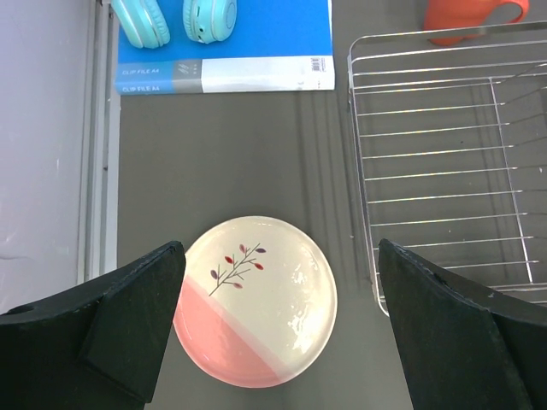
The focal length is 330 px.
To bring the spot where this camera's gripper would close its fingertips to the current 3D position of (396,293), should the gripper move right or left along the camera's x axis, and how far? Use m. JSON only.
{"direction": "right", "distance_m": 0.044}

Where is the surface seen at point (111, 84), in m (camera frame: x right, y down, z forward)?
(-0.257, -0.188, 0.512)

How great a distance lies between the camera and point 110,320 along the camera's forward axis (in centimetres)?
8.6

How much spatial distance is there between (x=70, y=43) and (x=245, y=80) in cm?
28.1

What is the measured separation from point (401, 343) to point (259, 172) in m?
0.361

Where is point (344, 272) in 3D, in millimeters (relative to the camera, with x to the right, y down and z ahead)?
(87, 88, 434)

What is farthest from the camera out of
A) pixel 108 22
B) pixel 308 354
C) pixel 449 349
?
pixel 108 22

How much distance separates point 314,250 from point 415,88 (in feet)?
0.909

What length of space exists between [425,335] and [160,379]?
413 mm

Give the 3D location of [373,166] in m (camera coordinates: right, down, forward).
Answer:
(0.131, -0.053, 0.458)

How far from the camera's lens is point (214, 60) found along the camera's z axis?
0.478 metres

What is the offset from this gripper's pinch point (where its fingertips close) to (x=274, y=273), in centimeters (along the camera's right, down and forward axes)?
(-0.5, 6.9, 28.1)

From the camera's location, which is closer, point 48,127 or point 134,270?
point 134,270

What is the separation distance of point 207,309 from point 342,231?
20.2cm

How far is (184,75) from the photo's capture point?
47.4 centimetres

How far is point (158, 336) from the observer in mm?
119

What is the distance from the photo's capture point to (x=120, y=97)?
48.9 cm

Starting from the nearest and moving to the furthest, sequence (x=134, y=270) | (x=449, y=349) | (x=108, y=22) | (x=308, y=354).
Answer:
(x=449, y=349) < (x=134, y=270) < (x=308, y=354) < (x=108, y=22)

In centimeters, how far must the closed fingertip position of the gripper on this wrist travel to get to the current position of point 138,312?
6.5

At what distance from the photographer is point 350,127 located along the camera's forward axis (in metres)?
0.469

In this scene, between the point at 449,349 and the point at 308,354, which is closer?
the point at 449,349

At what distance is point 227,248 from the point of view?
437 mm

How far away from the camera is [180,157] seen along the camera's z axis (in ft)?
1.539

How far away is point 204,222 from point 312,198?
0.149m

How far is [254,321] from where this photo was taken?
0.421m

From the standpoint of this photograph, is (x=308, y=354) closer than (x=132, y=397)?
No

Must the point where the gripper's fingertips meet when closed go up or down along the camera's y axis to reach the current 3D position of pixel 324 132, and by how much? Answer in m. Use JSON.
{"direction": "up", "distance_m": 0.121}
